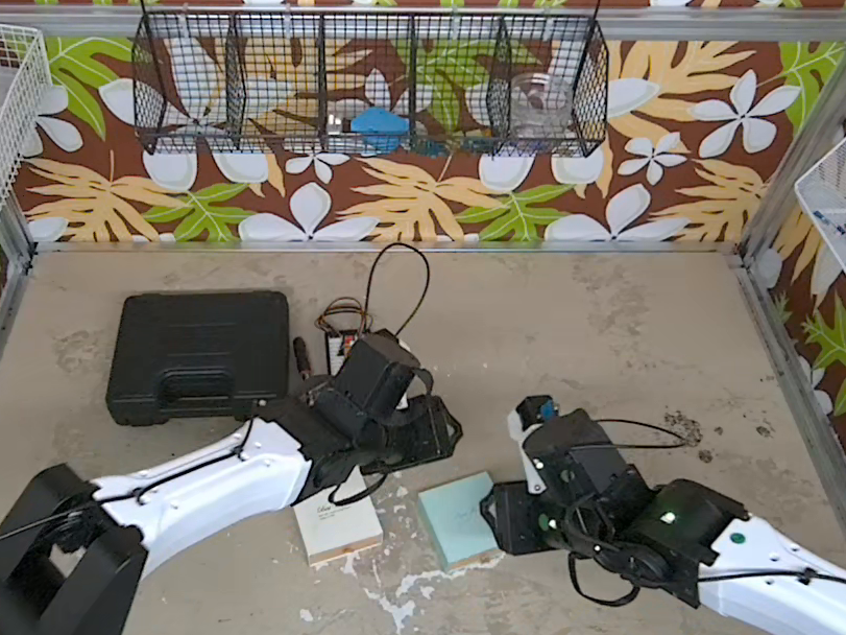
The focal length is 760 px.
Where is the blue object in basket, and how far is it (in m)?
(383, 128), 0.965 m
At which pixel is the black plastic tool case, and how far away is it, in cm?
(177, 353), 103.5 cm
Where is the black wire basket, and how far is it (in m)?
(251, 70), 1.007 m
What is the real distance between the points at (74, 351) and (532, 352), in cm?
66.2
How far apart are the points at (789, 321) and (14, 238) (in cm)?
123.2
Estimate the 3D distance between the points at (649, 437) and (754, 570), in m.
0.511
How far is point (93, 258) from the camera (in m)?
1.250
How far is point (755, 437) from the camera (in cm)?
102.0
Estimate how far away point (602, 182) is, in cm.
117.7
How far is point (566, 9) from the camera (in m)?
0.947
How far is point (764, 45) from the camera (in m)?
0.996
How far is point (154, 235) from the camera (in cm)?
126.0
